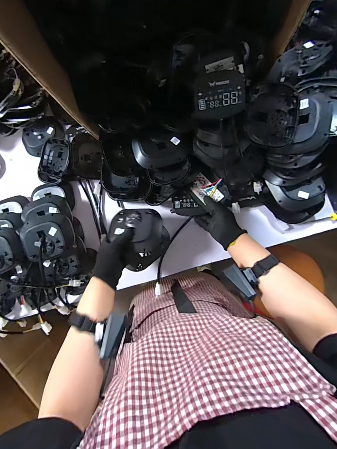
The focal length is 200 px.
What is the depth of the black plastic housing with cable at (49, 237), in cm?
55.5
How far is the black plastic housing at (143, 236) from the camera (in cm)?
50.6
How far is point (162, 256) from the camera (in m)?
0.58
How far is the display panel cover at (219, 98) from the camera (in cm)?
43.9
